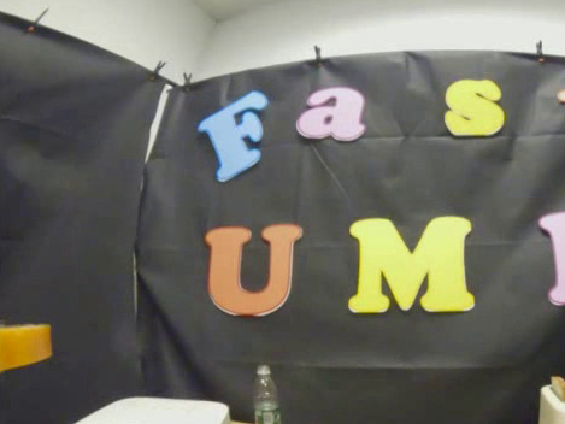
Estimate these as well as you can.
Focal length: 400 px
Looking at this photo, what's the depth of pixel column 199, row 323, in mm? 1125 millimetres
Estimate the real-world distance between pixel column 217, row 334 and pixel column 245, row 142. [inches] 28.4 inches
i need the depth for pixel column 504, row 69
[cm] 115.6 centimetres
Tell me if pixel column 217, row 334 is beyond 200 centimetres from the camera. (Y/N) N
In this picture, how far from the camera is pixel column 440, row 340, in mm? 917 millimetres
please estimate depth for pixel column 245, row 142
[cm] 134.7 centimetres
